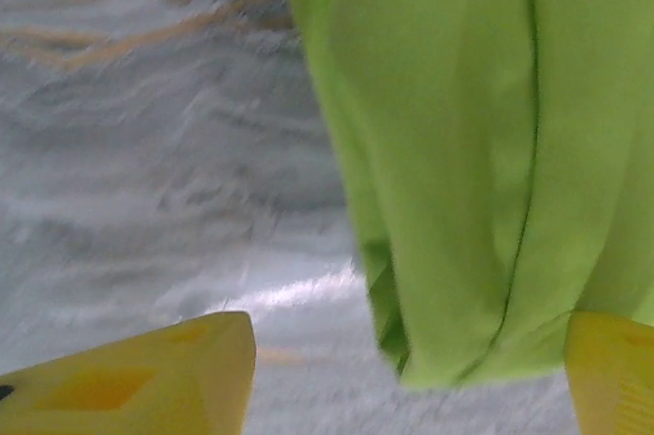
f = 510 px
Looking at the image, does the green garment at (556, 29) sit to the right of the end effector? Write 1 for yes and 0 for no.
1

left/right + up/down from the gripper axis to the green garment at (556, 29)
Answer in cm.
2.2 to the right and 5.5 up

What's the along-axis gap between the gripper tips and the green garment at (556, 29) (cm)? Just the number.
0.8

